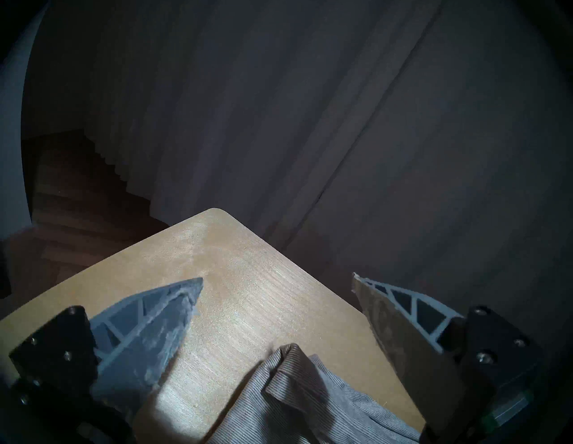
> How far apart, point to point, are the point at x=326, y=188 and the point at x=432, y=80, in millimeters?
478
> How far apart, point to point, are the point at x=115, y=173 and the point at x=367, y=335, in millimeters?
1671
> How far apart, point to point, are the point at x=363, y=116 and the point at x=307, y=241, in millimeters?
506
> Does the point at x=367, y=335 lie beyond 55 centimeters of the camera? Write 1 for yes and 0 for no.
0
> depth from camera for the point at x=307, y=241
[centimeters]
90.3
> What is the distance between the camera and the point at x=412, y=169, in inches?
26.0
